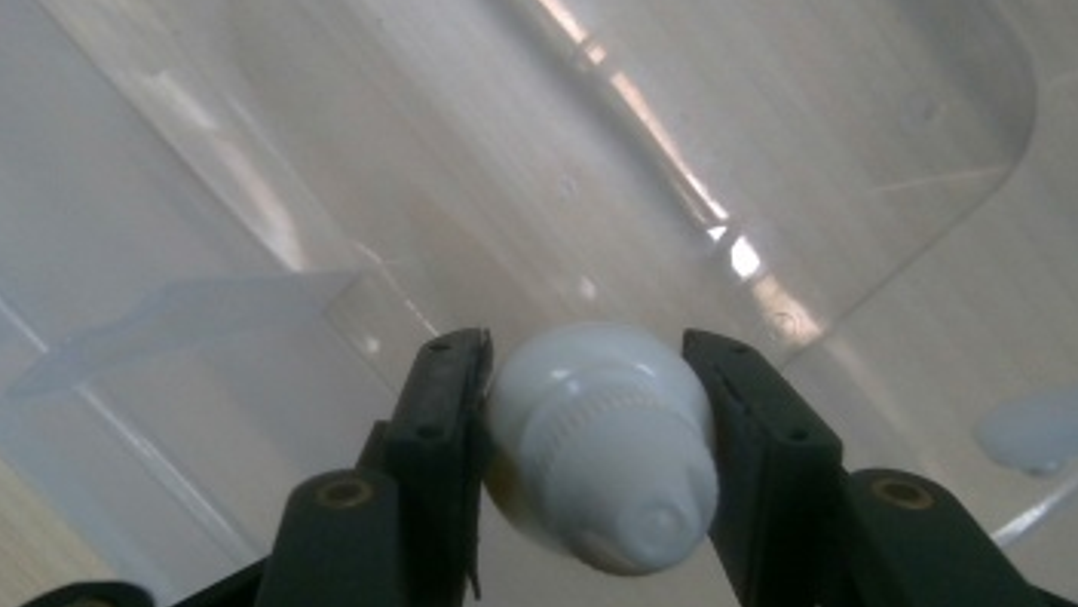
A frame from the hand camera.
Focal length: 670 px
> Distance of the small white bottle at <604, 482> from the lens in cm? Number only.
7.0
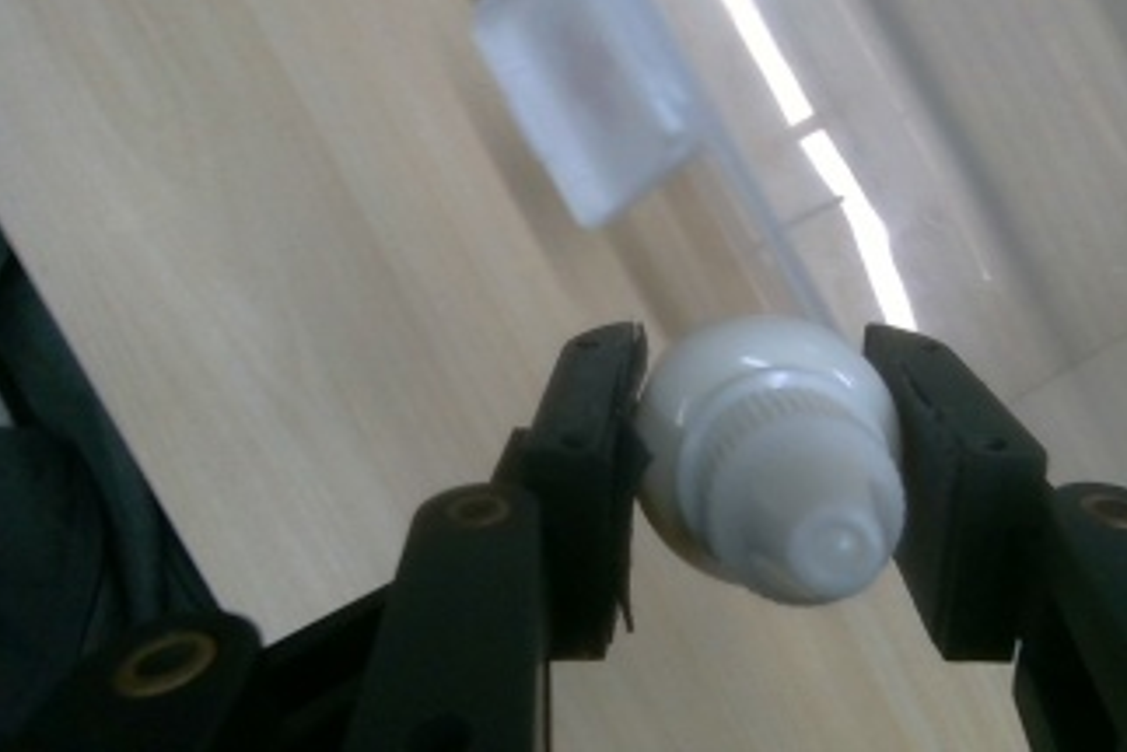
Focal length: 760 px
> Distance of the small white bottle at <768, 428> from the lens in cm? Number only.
7.5
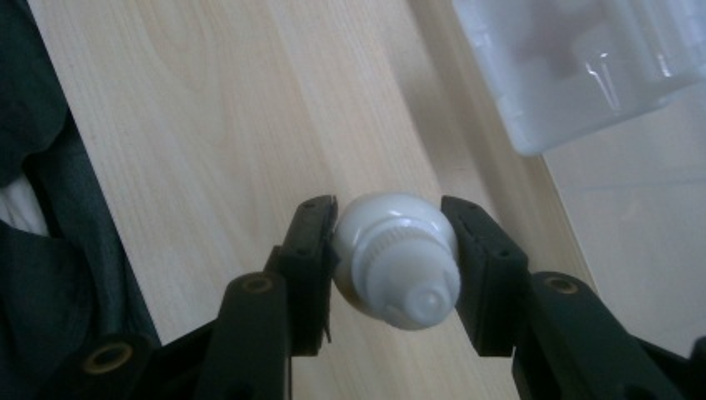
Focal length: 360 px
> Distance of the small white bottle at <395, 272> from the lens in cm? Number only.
7.1
